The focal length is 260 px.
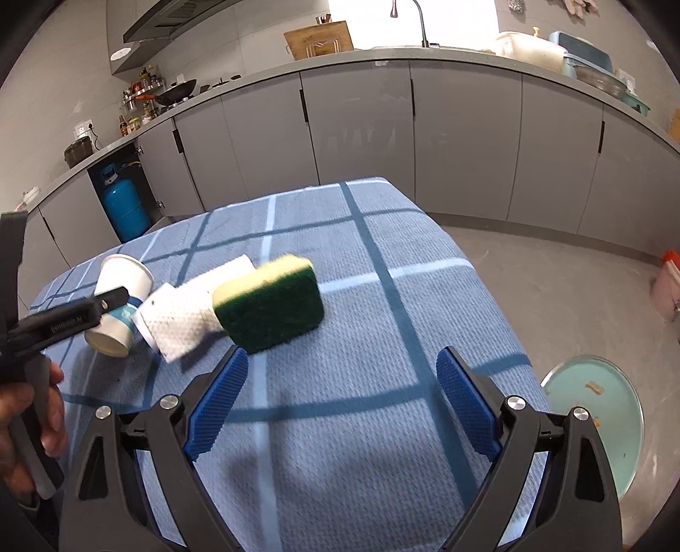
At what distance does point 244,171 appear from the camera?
3.897 feet

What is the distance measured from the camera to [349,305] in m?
0.202

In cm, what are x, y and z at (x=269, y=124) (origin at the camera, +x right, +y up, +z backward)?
(-31.3, 68.1, -98.1)

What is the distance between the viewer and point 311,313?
6.99 inches

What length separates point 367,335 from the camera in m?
0.178

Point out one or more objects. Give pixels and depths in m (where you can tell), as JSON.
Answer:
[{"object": "scrubber", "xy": [270, 309], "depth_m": 0.161}, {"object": "teal round bin", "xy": [604, 412]}, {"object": "blue checked cloth", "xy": [382, 340], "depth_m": 0.174}]

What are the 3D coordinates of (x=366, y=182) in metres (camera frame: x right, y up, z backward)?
(0.039, 0.146, -0.374)

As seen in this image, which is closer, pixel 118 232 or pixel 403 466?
pixel 403 466

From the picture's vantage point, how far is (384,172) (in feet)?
3.323

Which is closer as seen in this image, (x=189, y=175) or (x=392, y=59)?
(x=392, y=59)

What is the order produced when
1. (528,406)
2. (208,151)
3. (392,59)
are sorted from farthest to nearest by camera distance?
(208,151), (392,59), (528,406)

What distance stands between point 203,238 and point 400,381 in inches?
11.57

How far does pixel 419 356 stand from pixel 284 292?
0.095m

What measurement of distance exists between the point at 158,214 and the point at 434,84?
1949mm

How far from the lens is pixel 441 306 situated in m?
0.186

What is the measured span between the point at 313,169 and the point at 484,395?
116.1cm

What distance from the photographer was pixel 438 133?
32.58 inches

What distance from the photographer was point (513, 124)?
685 mm
